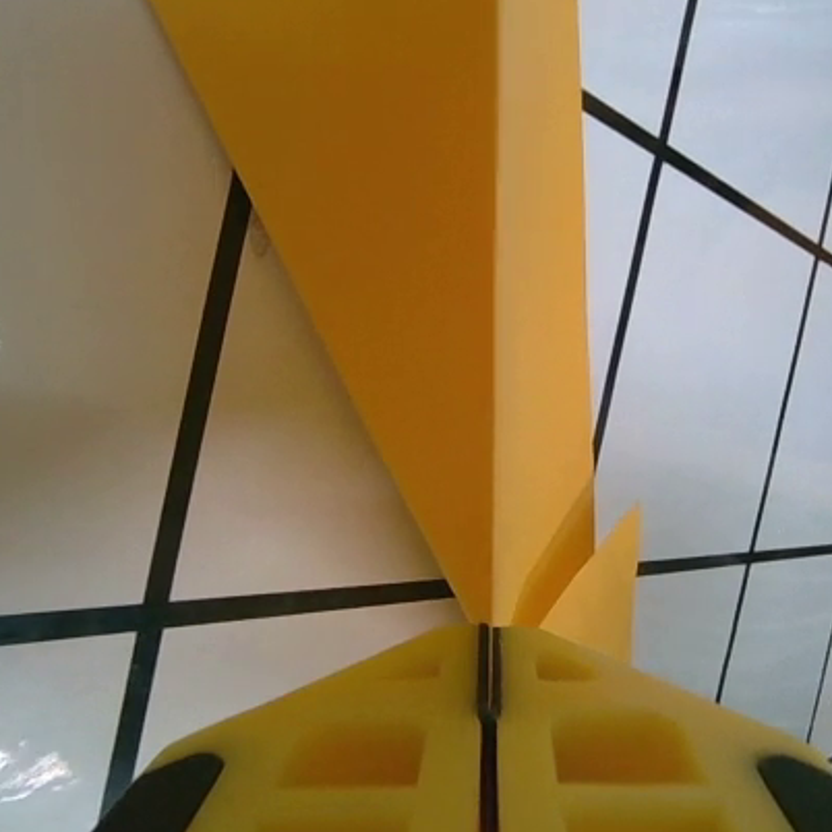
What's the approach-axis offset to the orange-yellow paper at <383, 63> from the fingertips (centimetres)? It's 6.0 centimetres.
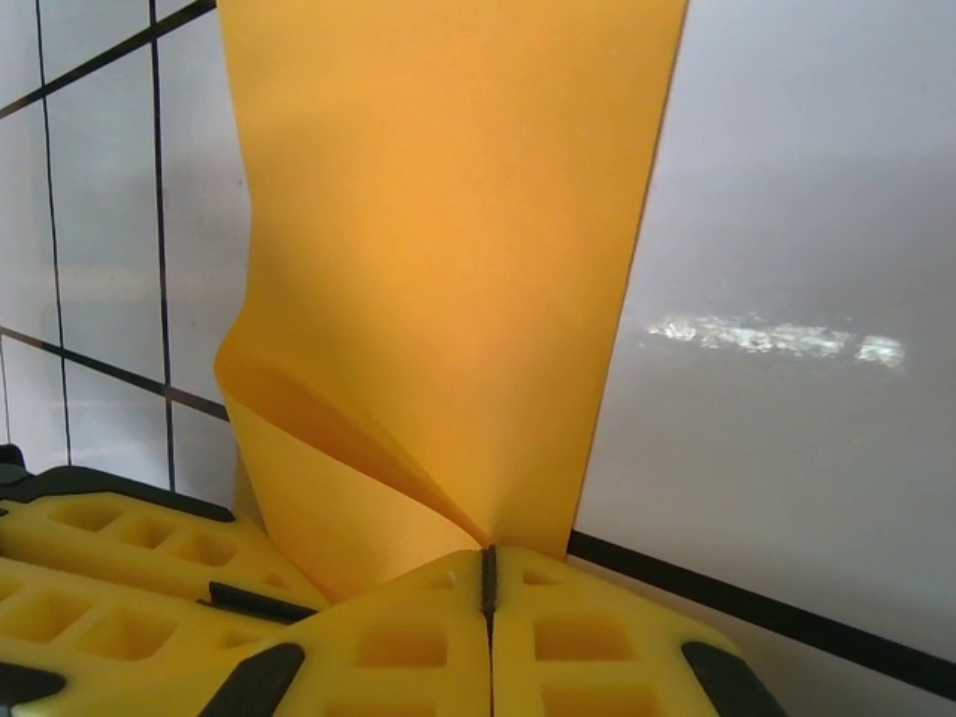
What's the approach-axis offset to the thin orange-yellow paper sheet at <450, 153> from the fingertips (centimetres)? It's 3.2 centimetres.
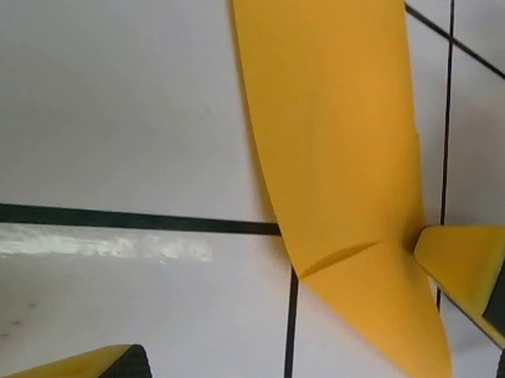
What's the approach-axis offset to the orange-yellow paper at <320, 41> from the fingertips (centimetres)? It's 10.8 centimetres.
